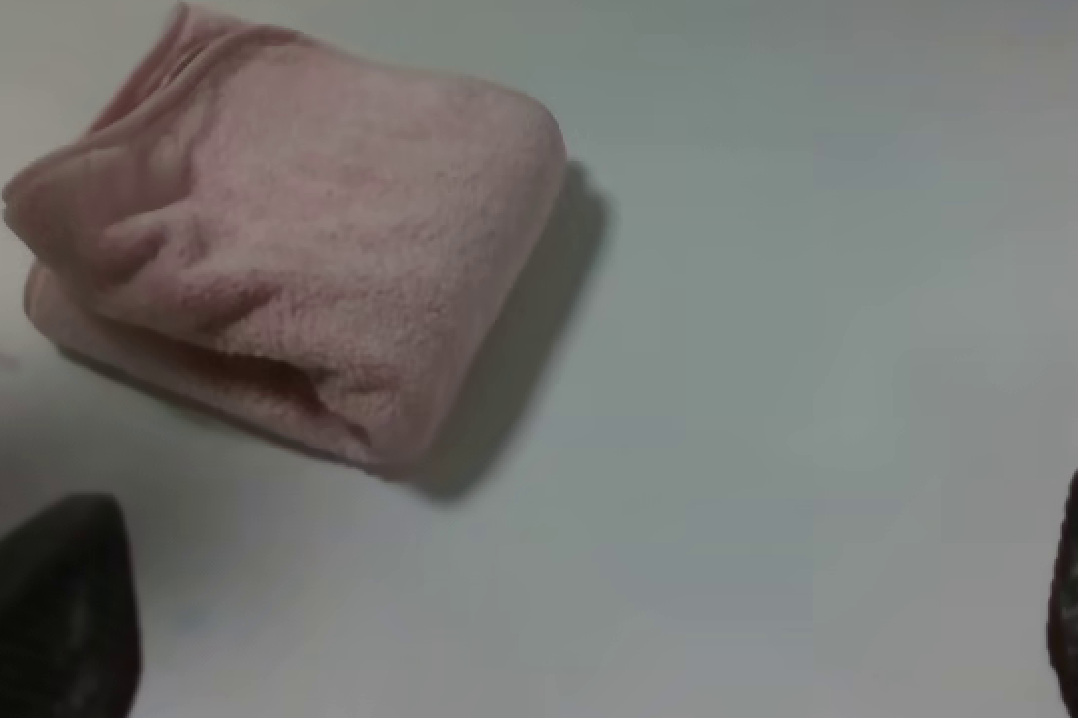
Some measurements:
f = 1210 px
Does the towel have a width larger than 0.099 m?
yep
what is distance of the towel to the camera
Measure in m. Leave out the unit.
0.434
